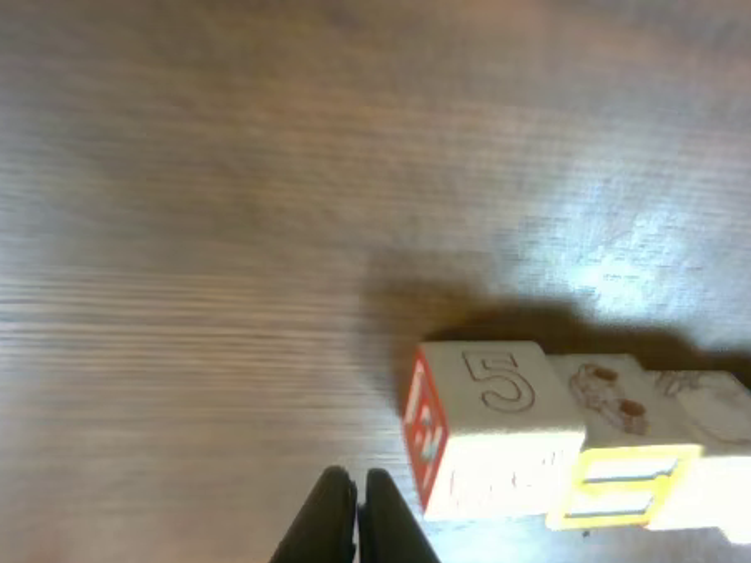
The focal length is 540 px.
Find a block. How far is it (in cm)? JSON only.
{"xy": [494, 421], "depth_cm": 10.3}
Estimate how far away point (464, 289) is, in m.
0.12
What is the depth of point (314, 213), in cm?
10.1
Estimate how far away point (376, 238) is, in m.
0.11
